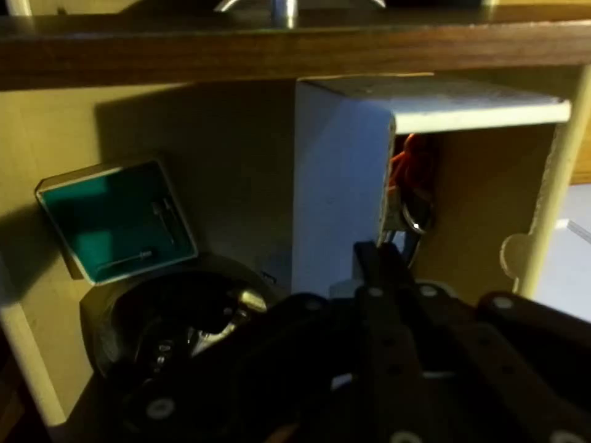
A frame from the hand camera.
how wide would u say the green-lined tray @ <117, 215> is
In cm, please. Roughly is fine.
7 centimeters
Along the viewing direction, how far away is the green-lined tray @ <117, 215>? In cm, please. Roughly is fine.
28 centimeters
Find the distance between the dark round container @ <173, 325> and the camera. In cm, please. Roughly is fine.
31 centimeters
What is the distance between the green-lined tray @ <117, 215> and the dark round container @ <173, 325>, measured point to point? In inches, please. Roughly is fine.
3 inches
